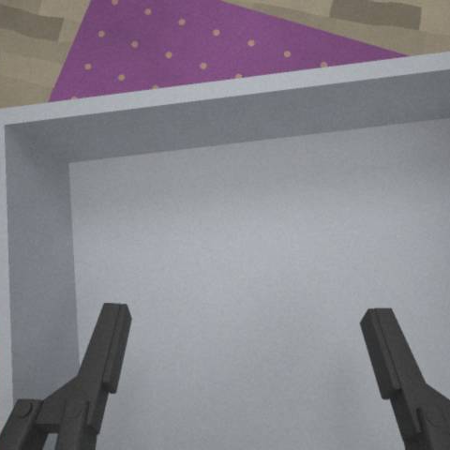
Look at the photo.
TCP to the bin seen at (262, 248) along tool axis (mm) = 44
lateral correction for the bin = right
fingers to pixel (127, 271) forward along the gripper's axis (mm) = 36
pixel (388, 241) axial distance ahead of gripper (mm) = 46
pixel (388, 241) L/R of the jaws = right
